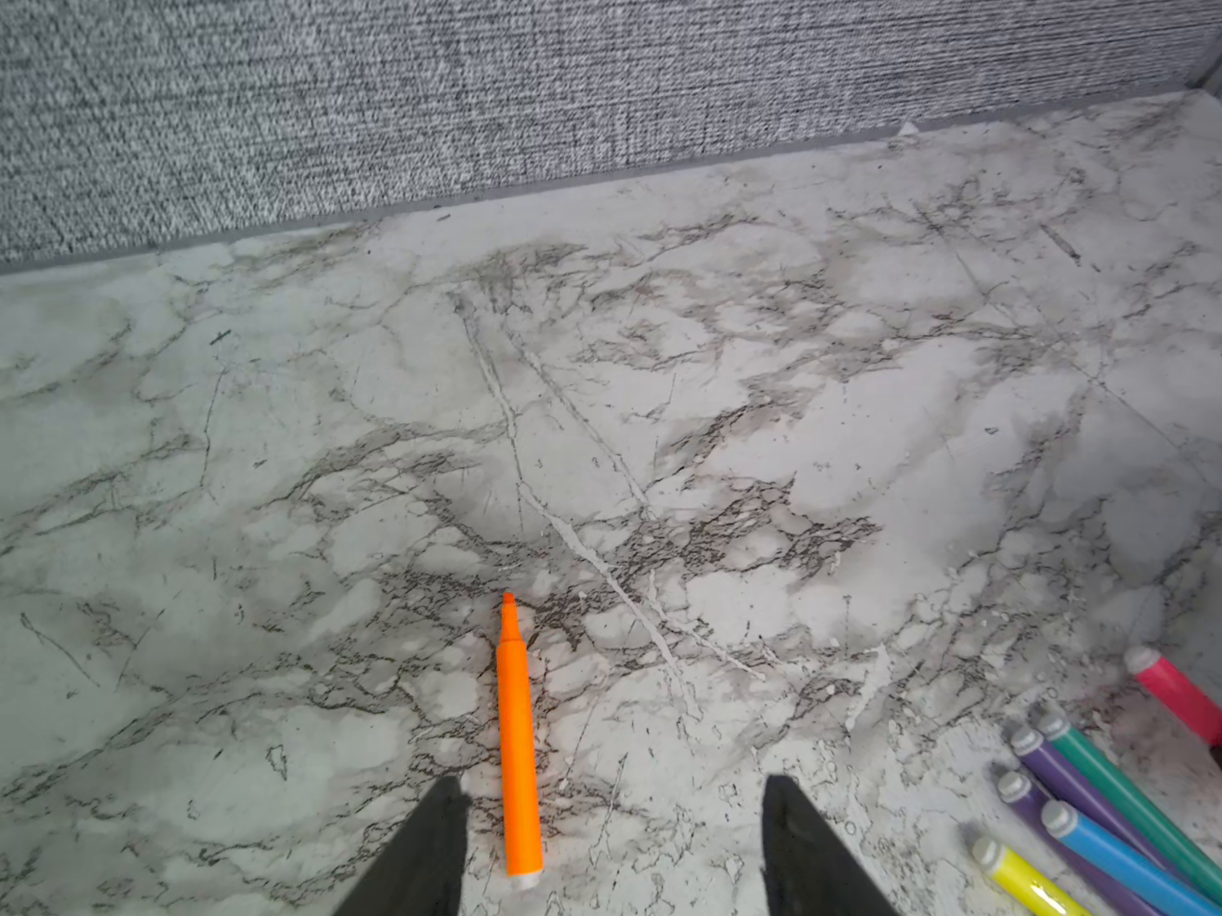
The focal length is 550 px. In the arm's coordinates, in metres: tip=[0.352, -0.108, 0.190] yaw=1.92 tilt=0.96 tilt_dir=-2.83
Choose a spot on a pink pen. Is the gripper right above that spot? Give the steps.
Pink pen: pixel (1148, 663)
Going straight down, the gripper lands at: (589, 804)
Gap right in the picture ≈ 0.276 m
Gap up in the picture ≈ 0.056 m
Picture right, in the arm's axes = (cos(yaw), sin(yaw)) = (cos(1.92), sin(1.92)) = (-0.342, 0.940)
Picture up, in the arm's axes = (-sin(yaw), cos(yaw)) = (-0.940, -0.342)
Move = gap right · picture right + gap up · picture up = 0.276 · (-0.342, 0.940) + 0.056 · (-0.940, -0.342) = (-0.147, 0.240) m
Goal = tip + move = (0.352, -0.108) + (-0.147, 0.240) = (0.205, 0.132) m
Distance to move = √((-0.147)² + 0.240²) = 0.281 m
Lined up (within 0.02 m)? 0.281 ≥ 0.02, so no
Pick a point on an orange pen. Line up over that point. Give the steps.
Orange pen: pixel (517, 724)
Going straight down, the gripper lands at: (589, 804)
Gap right in the picture ≈ -0.035 m
Gap up in the picture ≈ 0.031 m
Picture right, in the arm's axes = (cos(yaw), sin(yaw)) = (cos(1.92), sin(1.92)) = (-0.342, 0.940)
Picture up, in the arm's axes = (-sin(yaw), cos(yaw)) = (-0.940, -0.342)
Move = gap right · picture right + gap up · picture up = -0.035 · (-0.342, 0.940) + 0.031 · (-0.940, -0.342) = (-0.017, -0.044) m
Goal = tip + move = (0.352, -0.108) + (-0.017, -0.044) = (0.335, -0.152) m
Distance to move = √((-0.017)² + (-0.044)²) = 0.047 m
Lined up already (within 0.02 m)? 0.047 ≥ 0.02, so no
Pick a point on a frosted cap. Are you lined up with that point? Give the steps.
Frosted cap: pixel (1060, 816)
Going straight down, the gripper lands at: (589, 804)
Gap right in the picture ≈ 0.210 m
Gap up in the picture ≈ -0.006 m
Picture right, in the arm's axes = (cos(yaw), sin(yaw)) = (cos(1.92), sin(1.92)) = (-0.342, 0.940)
Picture up, in the arm's axes = (-sin(yaw), cos(yaw)) = (-0.940, -0.342)
Move = gap right · picture right + gap up · picture up = 0.210 · (-0.342, 0.940) + (-0.006) · (-0.940, -0.342) = (-0.066, 0.199) m
Goal = tip + move = (0.352, -0.108) + (-0.066, 0.199) = (0.286, 0.091) m
Distance to move = √((-0.066)² + 0.199²) = 0.210 m
Lined up (within 0.02 m)? 0.210 ≥ 0.02, so no
